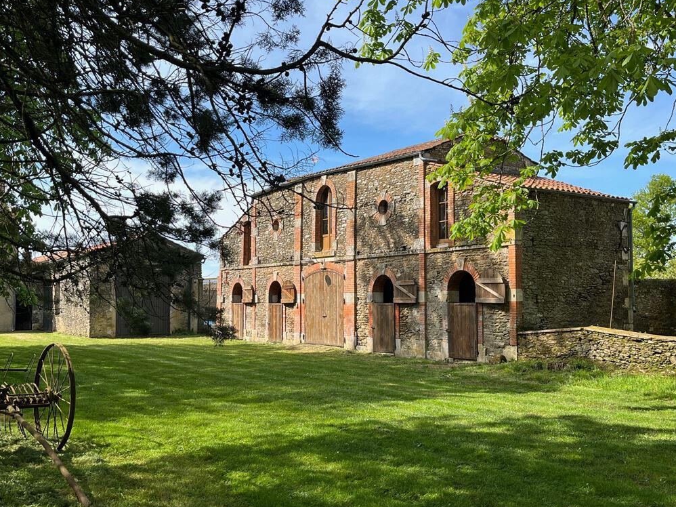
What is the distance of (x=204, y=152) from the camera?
14.9 ft

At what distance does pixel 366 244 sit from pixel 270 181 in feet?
48.5

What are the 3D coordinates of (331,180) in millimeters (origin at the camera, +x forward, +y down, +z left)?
(21058, -2724, 241)

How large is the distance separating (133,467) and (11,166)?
4.34 metres

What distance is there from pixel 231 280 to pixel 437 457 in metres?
21.1

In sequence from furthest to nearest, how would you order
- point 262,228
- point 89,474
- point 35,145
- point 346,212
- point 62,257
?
point 262,228, point 346,212, point 62,257, point 89,474, point 35,145

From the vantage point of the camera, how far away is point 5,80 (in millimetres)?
4326

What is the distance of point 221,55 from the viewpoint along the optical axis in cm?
436

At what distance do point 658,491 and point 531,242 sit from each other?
10.1m

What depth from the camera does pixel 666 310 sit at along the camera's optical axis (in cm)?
1874

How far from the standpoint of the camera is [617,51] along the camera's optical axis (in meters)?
5.09

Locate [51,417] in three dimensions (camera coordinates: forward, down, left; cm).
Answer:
(837, 244, 427)

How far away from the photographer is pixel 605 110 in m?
9.41

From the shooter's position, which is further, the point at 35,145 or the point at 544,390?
the point at 544,390

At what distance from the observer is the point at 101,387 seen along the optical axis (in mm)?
11184

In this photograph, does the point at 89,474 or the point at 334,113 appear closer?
the point at 334,113

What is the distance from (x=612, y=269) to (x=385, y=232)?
6973 mm

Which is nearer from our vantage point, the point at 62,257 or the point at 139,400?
the point at 62,257

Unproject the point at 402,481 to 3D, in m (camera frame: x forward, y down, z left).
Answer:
(5.60, 2.26, -0.64)

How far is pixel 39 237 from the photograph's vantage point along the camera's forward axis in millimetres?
6475

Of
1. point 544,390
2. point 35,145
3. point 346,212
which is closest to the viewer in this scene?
point 35,145

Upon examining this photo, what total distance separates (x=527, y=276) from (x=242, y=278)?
1443 cm

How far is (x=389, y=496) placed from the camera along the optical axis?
17.1ft
